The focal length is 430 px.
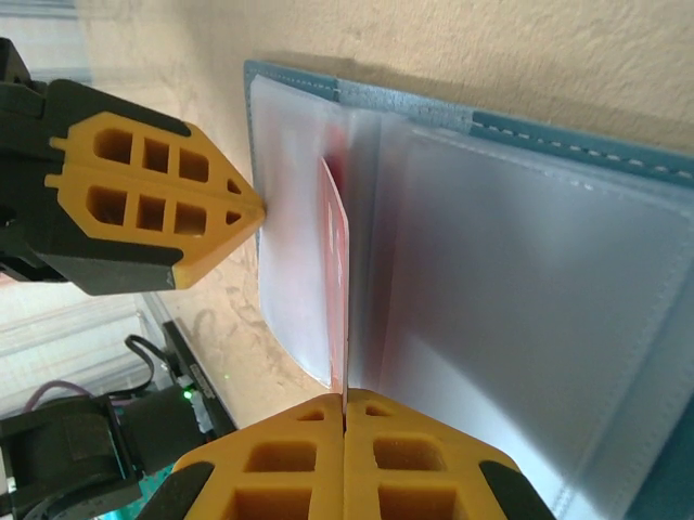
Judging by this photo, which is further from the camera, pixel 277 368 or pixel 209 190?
pixel 277 368

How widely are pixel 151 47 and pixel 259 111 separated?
14.7cm

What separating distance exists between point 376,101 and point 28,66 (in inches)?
19.42

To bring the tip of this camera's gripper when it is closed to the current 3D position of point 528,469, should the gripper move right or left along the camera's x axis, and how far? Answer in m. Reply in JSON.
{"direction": "right", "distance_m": 0.040}

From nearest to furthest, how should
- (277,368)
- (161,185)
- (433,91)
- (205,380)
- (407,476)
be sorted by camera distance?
(407,476) < (433,91) < (161,185) < (277,368) < (205,380)

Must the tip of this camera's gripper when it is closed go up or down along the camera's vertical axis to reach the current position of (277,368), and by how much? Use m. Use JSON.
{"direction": "down", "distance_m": 0.024}

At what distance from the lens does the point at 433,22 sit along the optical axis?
3.42 inches

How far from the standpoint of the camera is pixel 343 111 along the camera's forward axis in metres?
0.108

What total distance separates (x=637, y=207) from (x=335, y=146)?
7.1cm

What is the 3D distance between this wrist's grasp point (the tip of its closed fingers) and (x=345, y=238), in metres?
0.038

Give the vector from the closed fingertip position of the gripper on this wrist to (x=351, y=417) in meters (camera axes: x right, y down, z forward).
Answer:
(0.001, -0.005, -0.016)

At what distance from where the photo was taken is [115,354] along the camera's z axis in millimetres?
679

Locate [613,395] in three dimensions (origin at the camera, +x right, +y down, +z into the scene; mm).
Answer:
(47, 24, 74)

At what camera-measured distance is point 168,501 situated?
0.055 m

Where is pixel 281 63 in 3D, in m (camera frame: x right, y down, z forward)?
(-0.020, -0.063, 0.137)

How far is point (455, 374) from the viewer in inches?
4.11

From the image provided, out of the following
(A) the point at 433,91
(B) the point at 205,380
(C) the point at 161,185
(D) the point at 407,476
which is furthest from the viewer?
(B) the point at 205,380

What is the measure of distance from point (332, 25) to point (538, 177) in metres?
0.071

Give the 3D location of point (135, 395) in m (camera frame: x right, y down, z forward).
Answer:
(-0.181, 0.120, 0.368)

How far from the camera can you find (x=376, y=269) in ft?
0.389

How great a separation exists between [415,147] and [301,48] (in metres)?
0.056

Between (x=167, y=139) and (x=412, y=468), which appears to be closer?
(x=412, y=468)

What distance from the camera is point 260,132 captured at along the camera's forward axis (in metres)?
0.147

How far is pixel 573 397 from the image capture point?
7.9cm

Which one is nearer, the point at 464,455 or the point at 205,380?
the point at 464,455

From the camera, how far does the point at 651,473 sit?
0.237 feet

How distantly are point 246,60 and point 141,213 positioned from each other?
70mm
